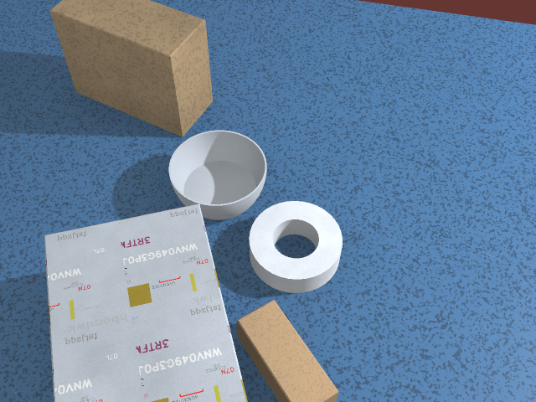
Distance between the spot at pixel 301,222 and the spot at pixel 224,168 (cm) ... 8.4
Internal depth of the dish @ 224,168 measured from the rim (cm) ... 2.7
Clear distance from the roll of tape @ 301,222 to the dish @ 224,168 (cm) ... 1.2
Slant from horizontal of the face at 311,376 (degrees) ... 0
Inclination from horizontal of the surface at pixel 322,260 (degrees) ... 0
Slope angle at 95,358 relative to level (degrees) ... 0
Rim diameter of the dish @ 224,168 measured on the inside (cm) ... 6.9
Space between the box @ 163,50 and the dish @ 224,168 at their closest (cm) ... 2.8
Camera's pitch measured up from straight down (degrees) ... 36
